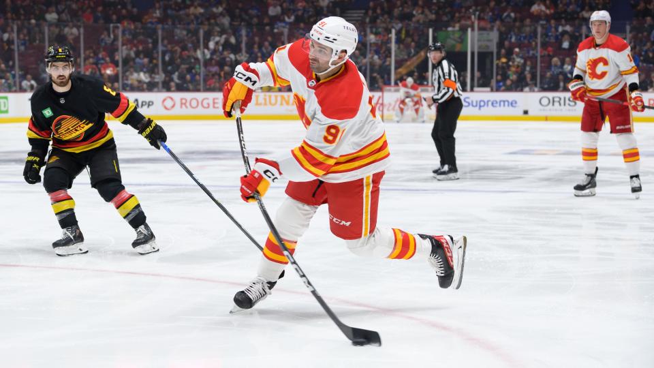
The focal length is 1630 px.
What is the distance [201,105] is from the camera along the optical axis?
3278cm

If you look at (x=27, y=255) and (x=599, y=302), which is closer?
(x=599, y=302)

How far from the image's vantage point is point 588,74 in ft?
40.4

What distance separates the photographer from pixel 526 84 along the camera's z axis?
32.0 meters

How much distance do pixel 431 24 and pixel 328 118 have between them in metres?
28.5

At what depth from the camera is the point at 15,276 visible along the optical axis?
275 inches

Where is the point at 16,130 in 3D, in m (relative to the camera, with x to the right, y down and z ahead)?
(-4.92, -0.85, 25.85)

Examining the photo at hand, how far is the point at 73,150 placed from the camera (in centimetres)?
805

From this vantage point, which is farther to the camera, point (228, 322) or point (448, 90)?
point (448, 90)

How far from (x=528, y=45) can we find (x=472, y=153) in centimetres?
1371

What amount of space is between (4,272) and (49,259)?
584 millimetres

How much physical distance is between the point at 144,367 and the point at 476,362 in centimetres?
96

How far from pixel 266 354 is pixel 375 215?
3.35 ft

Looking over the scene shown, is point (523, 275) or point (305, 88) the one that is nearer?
point (305, 88)

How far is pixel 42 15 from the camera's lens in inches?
1542

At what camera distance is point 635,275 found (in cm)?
705

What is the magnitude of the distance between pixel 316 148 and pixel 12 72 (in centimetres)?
2551

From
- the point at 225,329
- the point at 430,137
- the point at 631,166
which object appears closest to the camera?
the point at 225,329

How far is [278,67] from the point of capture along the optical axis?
622 centimetres

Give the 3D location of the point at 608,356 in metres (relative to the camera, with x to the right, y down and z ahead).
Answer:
(0.84, 0.51, 4.85)

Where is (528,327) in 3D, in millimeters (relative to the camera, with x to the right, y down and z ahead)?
(680, 483, 5487)

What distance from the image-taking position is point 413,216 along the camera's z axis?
10.4 metres

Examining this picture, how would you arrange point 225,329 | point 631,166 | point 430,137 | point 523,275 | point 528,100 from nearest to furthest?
point 225,329, point 523,275, point 631,166, point 430,137, point 528,100
